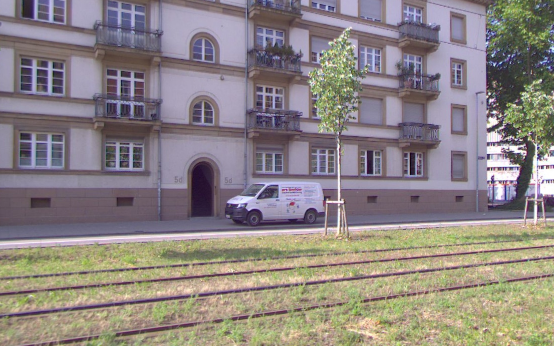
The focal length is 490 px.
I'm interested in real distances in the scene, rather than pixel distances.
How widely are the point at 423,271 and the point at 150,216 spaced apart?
689 inches

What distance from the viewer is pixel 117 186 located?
23.5 meters

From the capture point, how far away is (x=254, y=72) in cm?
2655

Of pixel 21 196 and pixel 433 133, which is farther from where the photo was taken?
pixel 433 133

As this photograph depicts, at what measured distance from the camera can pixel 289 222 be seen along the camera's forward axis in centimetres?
2260

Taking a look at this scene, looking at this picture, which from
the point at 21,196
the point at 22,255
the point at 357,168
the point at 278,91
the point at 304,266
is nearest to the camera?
the point at 304,266

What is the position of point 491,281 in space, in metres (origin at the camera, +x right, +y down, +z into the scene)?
(3.38, 1.64, 7.68)

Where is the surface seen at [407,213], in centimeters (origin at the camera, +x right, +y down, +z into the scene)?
(772, 227, 2899)

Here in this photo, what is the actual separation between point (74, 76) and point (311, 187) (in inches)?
474

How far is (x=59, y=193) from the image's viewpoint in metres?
22.3

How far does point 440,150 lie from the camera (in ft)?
111

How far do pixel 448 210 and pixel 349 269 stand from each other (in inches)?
966

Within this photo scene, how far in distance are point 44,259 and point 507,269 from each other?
368 inches

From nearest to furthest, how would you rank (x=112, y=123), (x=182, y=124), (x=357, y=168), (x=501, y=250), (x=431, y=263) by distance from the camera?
(x=431, y=263), (x=501, y=250), (x=112, y=123), (x=182, y=124), (x=357, y=168)

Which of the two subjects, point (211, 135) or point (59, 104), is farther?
point (211, 135)

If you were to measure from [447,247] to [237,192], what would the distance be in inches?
475

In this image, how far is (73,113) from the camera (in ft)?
74.1

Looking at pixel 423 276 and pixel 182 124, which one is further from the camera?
pixel 182 124

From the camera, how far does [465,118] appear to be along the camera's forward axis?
35.2m

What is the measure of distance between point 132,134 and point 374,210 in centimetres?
1547

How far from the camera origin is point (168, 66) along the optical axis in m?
24.8

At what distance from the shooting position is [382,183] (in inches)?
1236

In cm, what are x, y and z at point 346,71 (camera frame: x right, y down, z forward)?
(205, -283, 1436)
